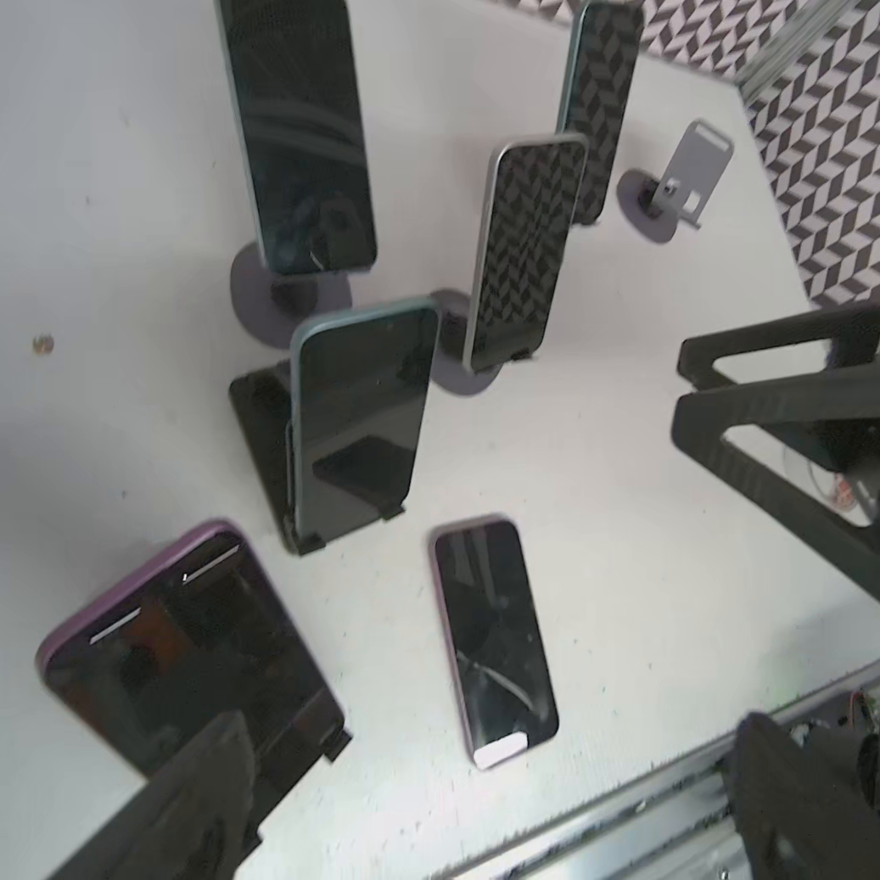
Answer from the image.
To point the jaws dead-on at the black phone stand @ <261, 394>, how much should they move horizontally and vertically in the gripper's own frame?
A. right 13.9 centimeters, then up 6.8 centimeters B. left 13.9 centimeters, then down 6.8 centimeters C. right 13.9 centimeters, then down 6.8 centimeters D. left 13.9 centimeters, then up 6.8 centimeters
B
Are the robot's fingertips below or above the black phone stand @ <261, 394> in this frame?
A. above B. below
B
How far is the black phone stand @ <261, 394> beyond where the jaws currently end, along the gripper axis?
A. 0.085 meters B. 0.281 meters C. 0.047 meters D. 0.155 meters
B
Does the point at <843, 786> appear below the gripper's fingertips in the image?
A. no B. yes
B
